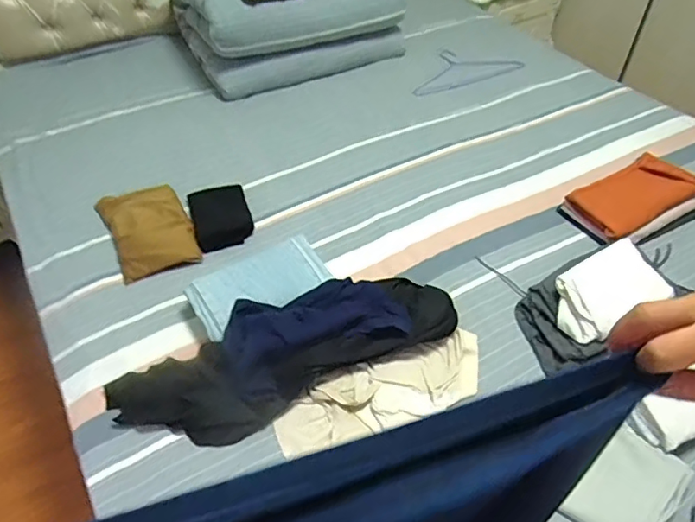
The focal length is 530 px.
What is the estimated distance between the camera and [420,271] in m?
1.118

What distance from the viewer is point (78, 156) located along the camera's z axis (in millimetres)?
1619

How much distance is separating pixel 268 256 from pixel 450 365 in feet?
1.383

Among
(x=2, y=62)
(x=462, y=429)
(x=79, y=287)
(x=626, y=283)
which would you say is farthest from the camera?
(x=2, y=62)

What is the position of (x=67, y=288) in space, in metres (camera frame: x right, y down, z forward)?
(-0.600, 0.058, 1.133)

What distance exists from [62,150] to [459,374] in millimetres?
1351

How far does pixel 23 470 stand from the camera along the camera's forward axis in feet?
4.501

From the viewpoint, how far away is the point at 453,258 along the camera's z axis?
1172 mm

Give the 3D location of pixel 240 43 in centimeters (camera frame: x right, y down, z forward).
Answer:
(-31.9, -64.9, 157.7)

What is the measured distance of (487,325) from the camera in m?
1.045

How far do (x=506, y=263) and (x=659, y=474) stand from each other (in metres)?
0.481

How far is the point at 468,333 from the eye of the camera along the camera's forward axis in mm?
1025

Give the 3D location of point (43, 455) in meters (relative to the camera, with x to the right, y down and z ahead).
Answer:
(-0.806, 0.515, 1.401)

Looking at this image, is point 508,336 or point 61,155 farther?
point 61,155

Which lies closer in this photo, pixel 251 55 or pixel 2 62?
pixel 251 55

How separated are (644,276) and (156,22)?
69.39 inches

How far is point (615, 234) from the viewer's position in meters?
1.192

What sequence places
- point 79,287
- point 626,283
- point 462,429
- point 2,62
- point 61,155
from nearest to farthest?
point 462,429, point 626,283, point 79,287, point 61,155, point 2,62

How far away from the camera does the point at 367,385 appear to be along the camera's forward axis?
3.066ft

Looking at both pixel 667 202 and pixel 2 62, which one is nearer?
pixel 667 202

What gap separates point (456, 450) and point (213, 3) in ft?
5.124

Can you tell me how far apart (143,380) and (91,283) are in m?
0.312

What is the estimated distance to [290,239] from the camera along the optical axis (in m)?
1.124
